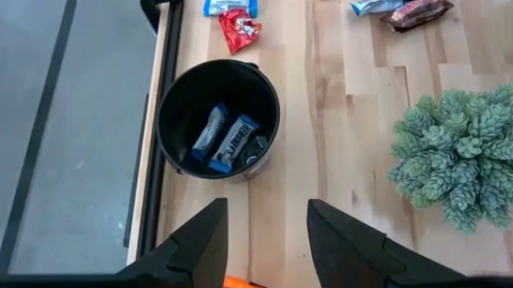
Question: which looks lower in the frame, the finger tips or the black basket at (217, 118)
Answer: the finger tips

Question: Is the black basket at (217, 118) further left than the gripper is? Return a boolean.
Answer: true

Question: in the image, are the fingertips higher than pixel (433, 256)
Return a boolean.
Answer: true

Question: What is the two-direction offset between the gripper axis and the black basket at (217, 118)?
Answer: 0.046 meters left and 0.041 meters down

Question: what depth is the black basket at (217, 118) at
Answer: 0.445 meters

